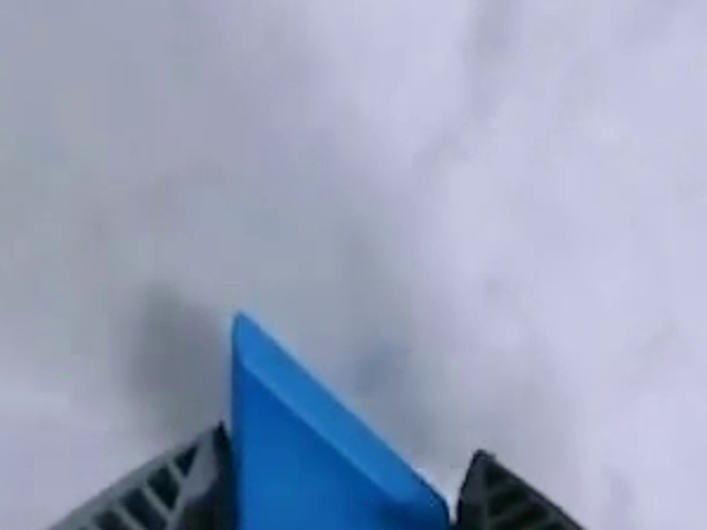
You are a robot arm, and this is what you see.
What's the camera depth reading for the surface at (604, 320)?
12.0 centimeters
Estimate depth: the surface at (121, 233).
11.1 centimeters
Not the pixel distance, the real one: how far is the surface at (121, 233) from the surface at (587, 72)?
4.9 centimeters
